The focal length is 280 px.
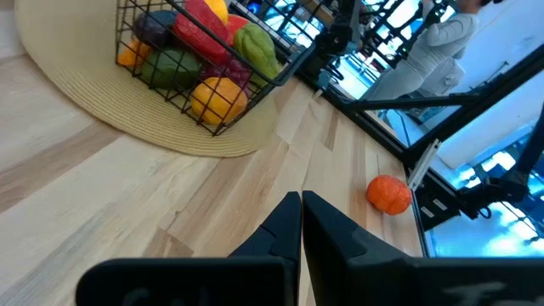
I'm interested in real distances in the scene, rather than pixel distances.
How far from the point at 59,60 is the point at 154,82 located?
100mm

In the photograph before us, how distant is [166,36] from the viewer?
1.114 ft

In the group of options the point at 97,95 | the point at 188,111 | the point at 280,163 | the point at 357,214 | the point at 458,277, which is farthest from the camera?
the point at 357,214

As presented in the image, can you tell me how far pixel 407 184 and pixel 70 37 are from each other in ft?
2.335

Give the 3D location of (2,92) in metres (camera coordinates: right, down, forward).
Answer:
(-0.248, -0.058, 0.248)

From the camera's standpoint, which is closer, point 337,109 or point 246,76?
point 246,76

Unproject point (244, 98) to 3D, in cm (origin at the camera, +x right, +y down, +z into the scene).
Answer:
(-4.3, -8.2, 39.4)

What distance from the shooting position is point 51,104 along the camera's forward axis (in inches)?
10.58

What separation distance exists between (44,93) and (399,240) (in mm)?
549

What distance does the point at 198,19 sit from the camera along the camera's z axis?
0.350 meters

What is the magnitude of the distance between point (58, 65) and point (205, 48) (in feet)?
0.541

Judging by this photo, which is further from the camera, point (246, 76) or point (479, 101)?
point (479, 101)

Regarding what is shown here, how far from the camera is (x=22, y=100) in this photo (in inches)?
10.03

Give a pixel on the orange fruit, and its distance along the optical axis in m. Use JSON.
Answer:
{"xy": [390, 195], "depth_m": 0.484}

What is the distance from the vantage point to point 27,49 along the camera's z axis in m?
0.286

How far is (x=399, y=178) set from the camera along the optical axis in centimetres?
67.7

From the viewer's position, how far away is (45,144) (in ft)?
0.796

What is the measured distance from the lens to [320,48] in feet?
2.161
